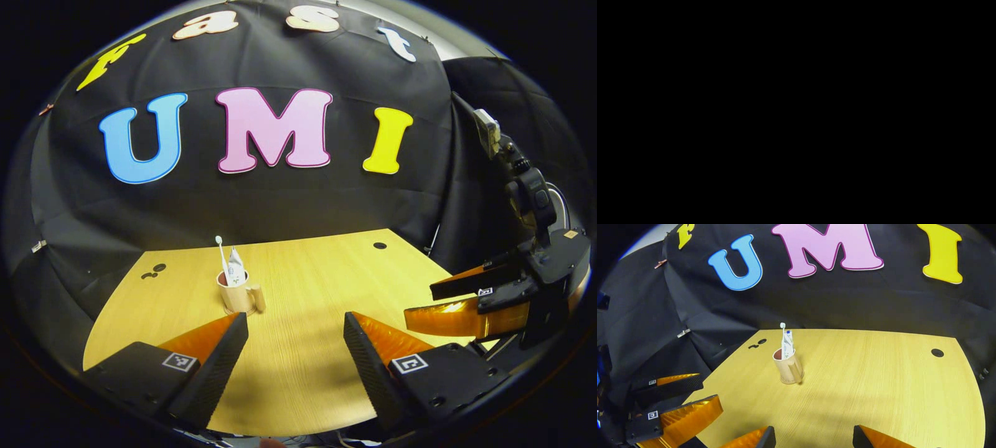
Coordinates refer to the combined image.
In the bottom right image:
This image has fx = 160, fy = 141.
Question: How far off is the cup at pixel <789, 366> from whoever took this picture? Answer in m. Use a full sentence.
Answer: The depth of the cup at pixel <789, 366> is 0.459 metres.

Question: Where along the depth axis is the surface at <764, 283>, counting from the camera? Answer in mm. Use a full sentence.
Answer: From where the picture was taken, the surface at <764, 283> is about 688 millimetres away.

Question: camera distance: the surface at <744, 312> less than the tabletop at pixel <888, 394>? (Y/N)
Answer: N.

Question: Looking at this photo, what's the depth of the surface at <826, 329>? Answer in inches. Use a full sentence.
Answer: In camera coordinates, the surface at <826, 329> has a depth of 30.0 inches.

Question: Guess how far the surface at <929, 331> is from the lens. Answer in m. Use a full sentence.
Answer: Measured from the camera, the surface at <929, 331> is 0.485 metres away.

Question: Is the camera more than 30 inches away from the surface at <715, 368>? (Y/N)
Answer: Y.

